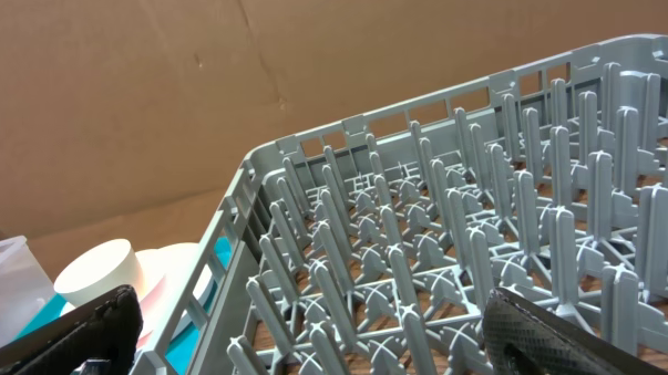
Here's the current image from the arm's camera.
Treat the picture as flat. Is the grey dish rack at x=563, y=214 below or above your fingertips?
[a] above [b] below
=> a
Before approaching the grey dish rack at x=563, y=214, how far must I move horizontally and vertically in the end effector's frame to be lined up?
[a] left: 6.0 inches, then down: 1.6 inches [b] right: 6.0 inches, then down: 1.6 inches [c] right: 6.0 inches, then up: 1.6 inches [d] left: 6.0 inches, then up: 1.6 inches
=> b
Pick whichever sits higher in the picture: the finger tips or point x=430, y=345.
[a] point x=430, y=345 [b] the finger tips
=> b
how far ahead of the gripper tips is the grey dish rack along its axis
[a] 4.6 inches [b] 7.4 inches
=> a
